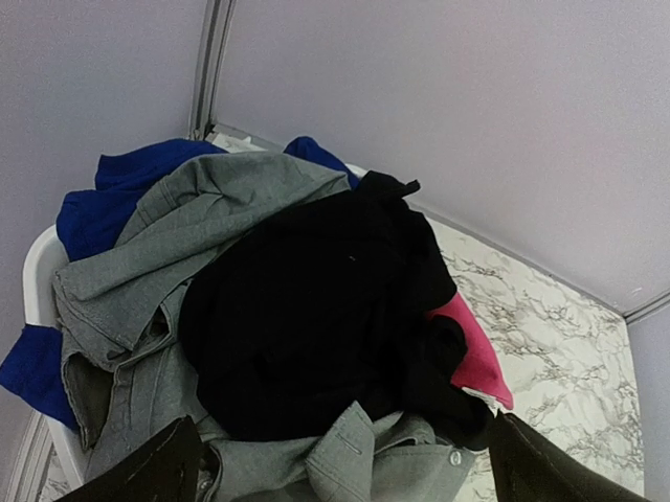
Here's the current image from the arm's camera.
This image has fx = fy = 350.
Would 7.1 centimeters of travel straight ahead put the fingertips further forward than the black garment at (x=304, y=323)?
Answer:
no
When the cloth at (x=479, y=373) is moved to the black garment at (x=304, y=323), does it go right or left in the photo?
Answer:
left
